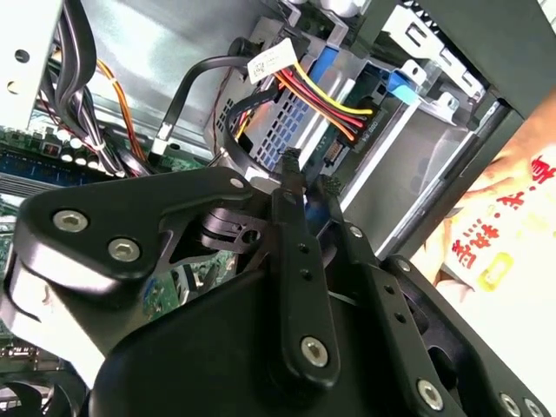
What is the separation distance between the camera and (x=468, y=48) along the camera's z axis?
0.491 feet

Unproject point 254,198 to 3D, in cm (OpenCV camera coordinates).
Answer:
(-0.7, -0.3, 11.5)

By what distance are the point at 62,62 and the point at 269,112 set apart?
114mm

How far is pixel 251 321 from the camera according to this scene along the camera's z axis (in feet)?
0.235

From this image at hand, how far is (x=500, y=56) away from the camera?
6.30 inches

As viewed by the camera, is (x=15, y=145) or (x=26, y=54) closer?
(x=26, y=54)

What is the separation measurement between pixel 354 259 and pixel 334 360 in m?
0.047

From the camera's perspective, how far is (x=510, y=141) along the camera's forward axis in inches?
16.06

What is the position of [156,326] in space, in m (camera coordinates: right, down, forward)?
(-0.022, 0.022, 0.063)

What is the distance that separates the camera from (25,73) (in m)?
0.102

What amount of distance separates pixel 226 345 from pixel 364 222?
0.694ft

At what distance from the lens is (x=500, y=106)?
0.615ft

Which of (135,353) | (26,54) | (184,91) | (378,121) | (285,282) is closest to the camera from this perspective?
(135,353)

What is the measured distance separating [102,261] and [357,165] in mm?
153

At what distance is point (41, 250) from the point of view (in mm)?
64

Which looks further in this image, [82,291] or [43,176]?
[43,176]

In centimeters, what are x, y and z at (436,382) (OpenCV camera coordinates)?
(3.1, 3.4, 6.6)

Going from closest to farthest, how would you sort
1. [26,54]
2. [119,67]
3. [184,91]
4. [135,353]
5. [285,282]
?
[135,353], [285,282], [26,54], [184,91], [119,67]

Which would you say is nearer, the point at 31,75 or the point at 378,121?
the point at 31,75

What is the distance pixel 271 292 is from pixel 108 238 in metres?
0.037

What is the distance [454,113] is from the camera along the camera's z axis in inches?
7.49

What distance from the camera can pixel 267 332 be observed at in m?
0.070

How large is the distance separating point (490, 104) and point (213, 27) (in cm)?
19.7
